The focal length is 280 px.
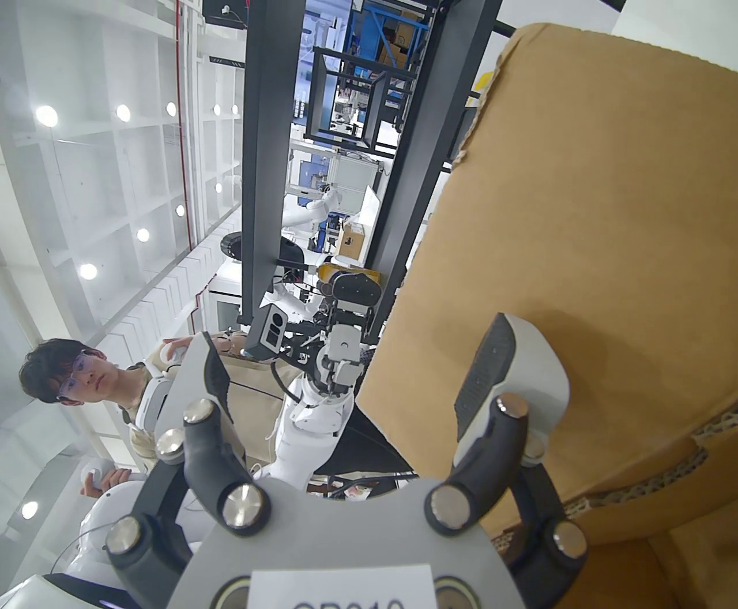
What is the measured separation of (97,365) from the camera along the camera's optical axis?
76.3cm

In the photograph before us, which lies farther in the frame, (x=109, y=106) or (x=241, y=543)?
(x=109, y=106)

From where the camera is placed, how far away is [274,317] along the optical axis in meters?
0.350

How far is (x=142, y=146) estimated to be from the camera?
415.0 cm

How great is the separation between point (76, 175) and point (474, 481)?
5.195m

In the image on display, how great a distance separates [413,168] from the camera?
0.615m

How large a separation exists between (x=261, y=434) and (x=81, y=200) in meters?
4.663

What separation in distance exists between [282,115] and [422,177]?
33.7 cm

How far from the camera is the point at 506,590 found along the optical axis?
51mm

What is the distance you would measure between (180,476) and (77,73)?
17.094 feet

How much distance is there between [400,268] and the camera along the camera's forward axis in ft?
2.055

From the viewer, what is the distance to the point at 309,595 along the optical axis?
51 mm

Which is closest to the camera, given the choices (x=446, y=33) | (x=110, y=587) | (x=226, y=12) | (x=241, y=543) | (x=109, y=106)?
(x=241, y=543)

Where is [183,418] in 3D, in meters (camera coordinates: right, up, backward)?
(-0.052, -0.033, -0.081)

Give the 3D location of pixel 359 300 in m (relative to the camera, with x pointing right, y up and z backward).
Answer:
(-0.002, 0.005, -0.350)

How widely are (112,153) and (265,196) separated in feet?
16.416

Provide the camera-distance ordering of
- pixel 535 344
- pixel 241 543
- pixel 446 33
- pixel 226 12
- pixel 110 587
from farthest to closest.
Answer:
pixel 226 12
pixel 446 33
pixel 110 587
pixel 535 344
pixel 241 543

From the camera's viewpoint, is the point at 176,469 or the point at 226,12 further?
the point at 226,12

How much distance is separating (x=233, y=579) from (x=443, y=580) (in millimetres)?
41

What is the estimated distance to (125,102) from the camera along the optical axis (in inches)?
145.99

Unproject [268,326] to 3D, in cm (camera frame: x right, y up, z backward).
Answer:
(-11.1, -2.5, -33.8)

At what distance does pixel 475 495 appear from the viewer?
0.194 feet

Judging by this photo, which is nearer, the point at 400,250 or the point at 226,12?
the point at 400,250
